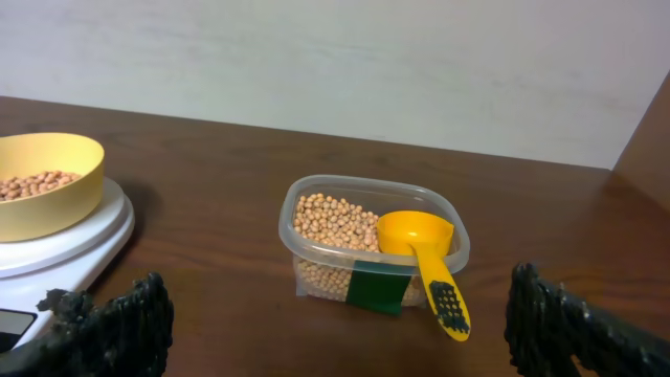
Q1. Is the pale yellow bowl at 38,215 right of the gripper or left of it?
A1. left

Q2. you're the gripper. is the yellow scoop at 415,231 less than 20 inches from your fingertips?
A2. Yes.

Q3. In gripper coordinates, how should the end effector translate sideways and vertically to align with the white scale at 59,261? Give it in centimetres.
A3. 21.5 left, 9.2 down

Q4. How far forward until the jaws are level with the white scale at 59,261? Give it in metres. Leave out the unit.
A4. 0.143

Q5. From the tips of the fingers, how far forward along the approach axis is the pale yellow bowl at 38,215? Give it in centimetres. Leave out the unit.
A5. 14.4

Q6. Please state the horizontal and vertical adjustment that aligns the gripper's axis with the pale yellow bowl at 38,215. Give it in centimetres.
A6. 21.8 left, 5.1 down

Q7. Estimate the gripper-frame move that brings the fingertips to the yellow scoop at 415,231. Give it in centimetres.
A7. 7.4 right, 9.4 down, 19.3 forward

